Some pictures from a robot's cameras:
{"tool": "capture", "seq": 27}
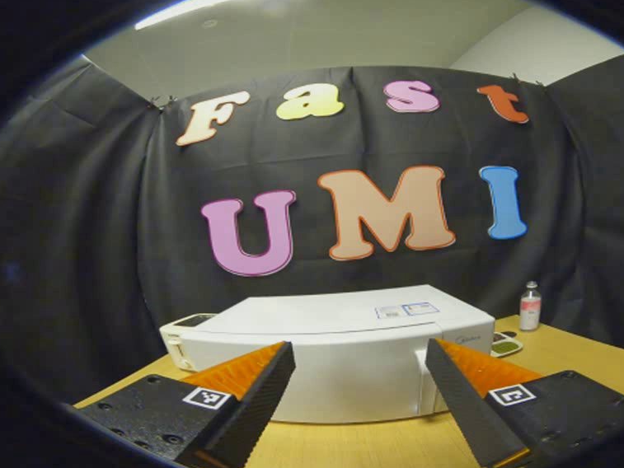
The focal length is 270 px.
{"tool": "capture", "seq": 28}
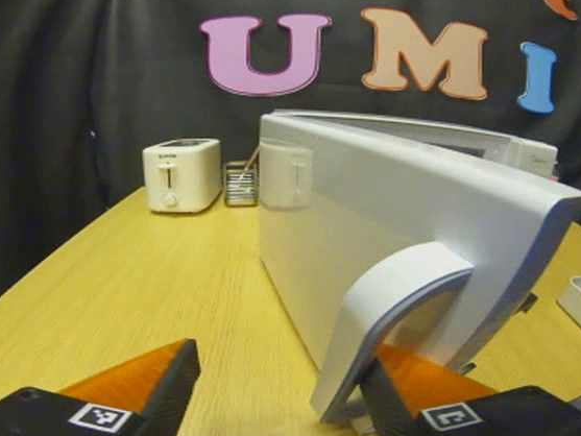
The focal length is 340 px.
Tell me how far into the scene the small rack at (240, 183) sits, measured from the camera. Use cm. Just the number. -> 75.1
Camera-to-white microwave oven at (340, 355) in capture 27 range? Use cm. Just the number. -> 27.9
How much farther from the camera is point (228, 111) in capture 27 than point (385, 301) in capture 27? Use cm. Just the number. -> 35.8
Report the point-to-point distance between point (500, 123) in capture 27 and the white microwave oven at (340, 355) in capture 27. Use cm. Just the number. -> 93.1
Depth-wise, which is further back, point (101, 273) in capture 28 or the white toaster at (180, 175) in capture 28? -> white toaster at (180, 175) in capture 28
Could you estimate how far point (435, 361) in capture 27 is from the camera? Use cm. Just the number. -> 12.9
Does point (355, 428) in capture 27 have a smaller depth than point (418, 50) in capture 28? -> Yes.
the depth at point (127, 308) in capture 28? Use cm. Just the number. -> 32.6
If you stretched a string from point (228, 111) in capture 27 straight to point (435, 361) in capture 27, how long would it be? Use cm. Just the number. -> 95.1
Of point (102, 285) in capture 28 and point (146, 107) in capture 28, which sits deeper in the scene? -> point (146, 107) in capture 28
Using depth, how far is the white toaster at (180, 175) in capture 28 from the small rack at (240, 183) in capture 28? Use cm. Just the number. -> 17.3
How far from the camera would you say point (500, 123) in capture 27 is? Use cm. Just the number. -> 65.4
